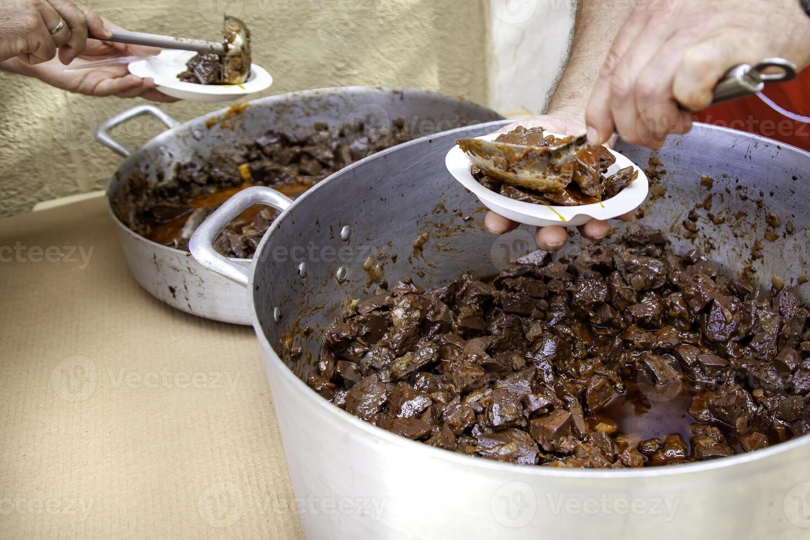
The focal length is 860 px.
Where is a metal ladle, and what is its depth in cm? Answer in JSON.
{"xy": [552, 158], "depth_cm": 70.9}
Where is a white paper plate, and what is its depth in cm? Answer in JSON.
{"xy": [550, 211], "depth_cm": 72.3}
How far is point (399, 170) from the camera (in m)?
0.832
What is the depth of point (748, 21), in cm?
64.7
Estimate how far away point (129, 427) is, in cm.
83.2
